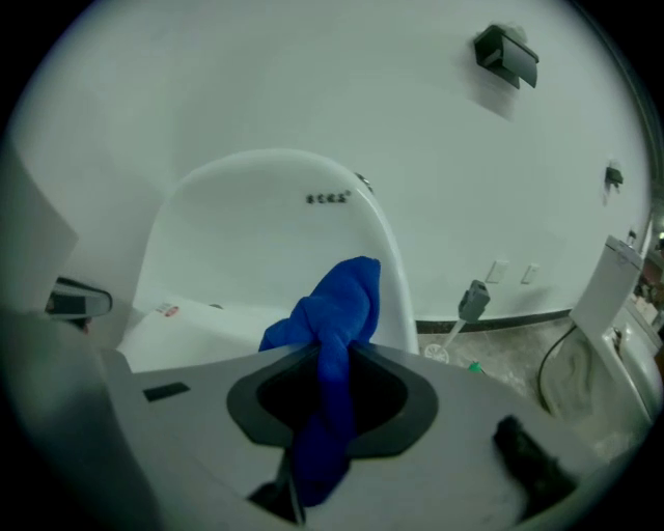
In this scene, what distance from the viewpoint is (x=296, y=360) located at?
72mm

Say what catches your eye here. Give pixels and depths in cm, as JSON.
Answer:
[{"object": "blue cloth", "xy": [333, 322], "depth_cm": 10.1}]

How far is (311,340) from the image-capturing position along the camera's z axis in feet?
0.329

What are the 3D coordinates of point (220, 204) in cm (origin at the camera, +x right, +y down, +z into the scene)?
(-14.8, -7.7, 17.1)

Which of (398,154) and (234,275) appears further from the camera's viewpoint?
(398,154)

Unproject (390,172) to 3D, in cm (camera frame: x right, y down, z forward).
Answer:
(14.5, -23.5, 35.7)

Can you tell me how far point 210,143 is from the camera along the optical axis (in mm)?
345

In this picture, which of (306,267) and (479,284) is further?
(479,284)

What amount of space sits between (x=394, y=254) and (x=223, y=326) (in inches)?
7.62

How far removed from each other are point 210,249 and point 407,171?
45.4 cm

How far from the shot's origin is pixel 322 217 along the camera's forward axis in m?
0.162

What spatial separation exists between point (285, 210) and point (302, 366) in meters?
0.154

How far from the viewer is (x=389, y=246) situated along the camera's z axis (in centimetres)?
14.7

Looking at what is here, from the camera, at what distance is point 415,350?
0.119 m

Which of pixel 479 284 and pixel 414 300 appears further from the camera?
pixel 414 300

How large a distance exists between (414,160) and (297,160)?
0.338m

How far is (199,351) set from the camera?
11.6cm

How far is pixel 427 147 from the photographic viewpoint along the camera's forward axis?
1.011 ft
